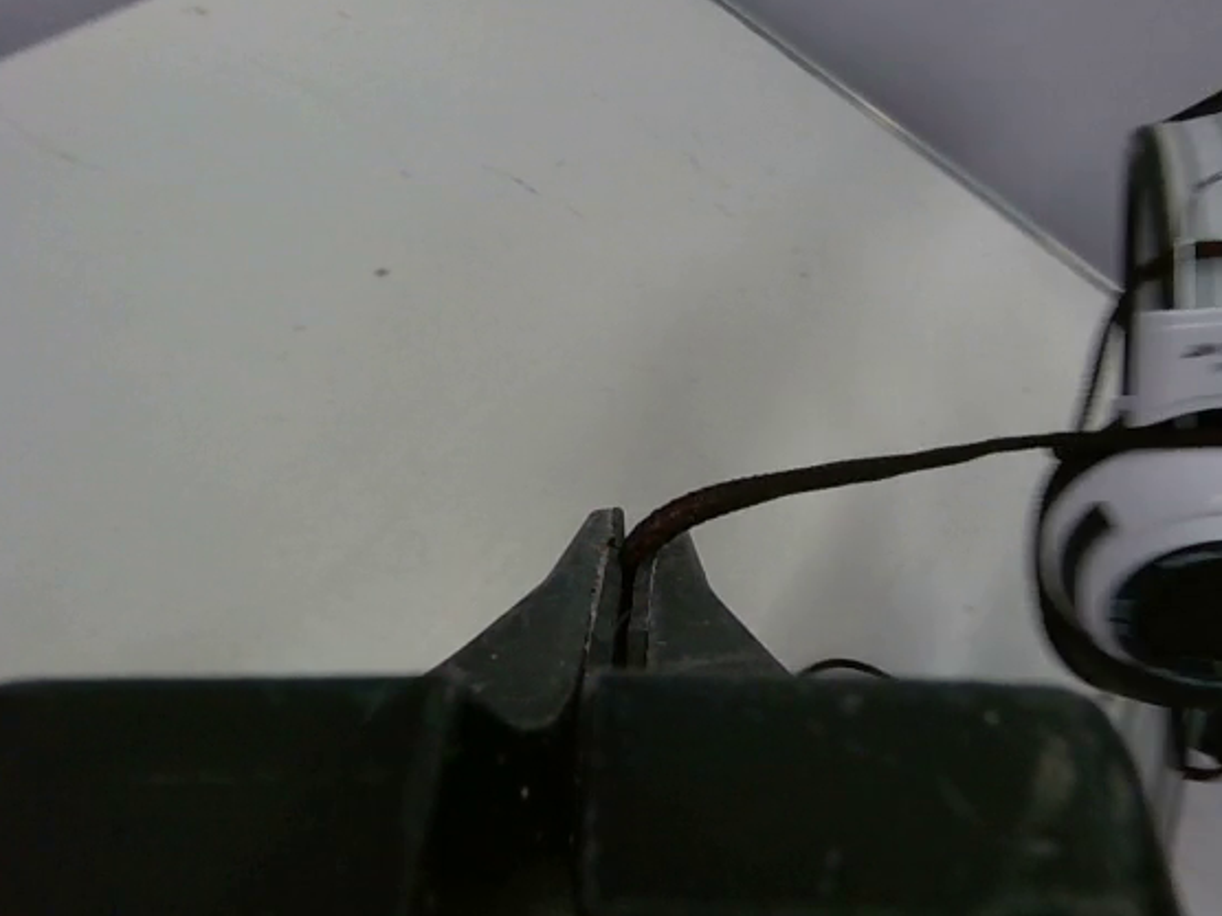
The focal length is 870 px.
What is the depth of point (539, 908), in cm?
6.1
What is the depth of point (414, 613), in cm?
38.7
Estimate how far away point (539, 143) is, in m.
0.546
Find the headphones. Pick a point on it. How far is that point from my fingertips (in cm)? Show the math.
Where the fingertips would meet: pixel (640, 535), depth ≈ 14.9 cm
Headphones: pixel (1218, 574), depth ≈ 24.1 cm
Forward = object depth − fingertip depth = 24.1 − 14.9 = 9.2 cm
Right of the fingertips ≈ 16.0 cm
Down from the fingertips ≈ 2.2 cm
Total distance = √(forward² + right² + down²) = √(9.2² + 16.0² + 2.2²) = 18.6 cm
